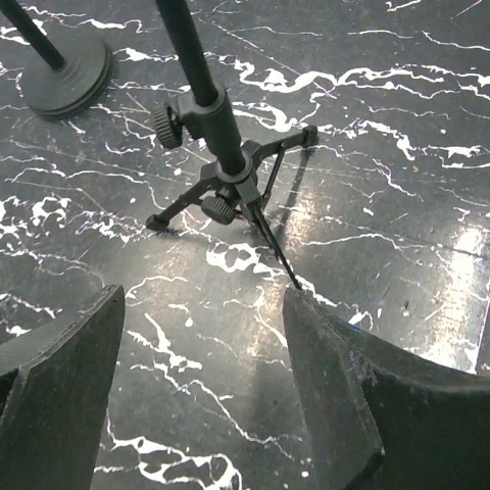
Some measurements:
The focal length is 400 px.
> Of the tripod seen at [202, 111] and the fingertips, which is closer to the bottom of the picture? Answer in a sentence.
The fingertips are closer to the bottom edge than the tripod seen at [202, 111].
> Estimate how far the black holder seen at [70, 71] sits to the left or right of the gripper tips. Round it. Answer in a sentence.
The left/right displacement of the black holder seen at [70, 71] relative to the tool tip is 14 centimeters left.
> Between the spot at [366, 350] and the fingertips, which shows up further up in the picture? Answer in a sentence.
In the picture, the fingertips appear further up.
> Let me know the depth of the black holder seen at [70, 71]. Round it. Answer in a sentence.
The scene depth at the black holder seen at [70, 71] is 42 centimeters.
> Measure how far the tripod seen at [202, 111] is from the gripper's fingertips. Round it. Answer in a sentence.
The tripod seen at [202, 111] is located 9 centimeters from the end effector's fingertips.
